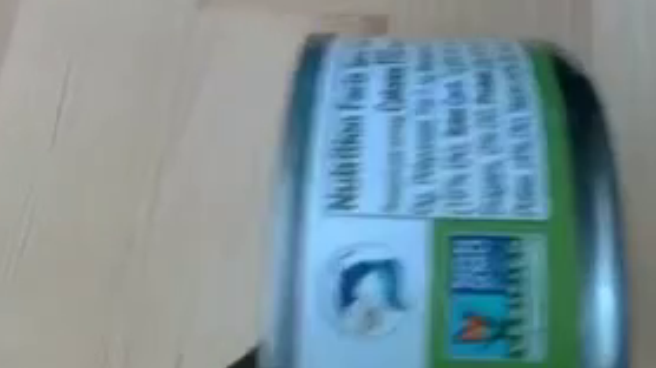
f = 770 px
camera-to-green-labelled tin seen at column 440, row 326 distance: 7.3 centimetres
more distant of point column 614, row 71 / point column 517, row 234: point column 614, row 71
depth at point column 574, row 329: 7.3 centimetres
point column 409, row 215 z distance from camera: 7.7 centimetres
point column 331, row 1 depth (from camera): 18.6 centimetres
